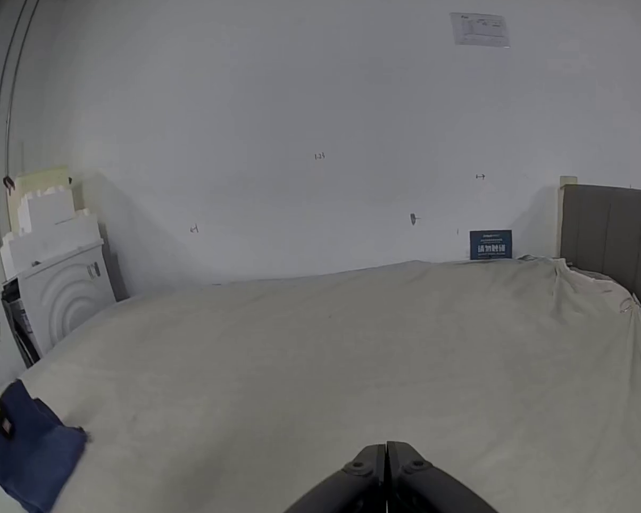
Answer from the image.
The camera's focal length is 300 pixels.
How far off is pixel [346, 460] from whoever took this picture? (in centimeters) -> 31.1 cm.
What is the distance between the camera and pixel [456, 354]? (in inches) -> 18.7 in.
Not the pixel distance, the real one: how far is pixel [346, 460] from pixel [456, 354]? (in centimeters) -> 28.2 cm.
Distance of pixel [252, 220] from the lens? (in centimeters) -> 131.0 cm.
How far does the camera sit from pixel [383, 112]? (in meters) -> 1.083 m.
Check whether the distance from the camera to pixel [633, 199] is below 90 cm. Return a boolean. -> True
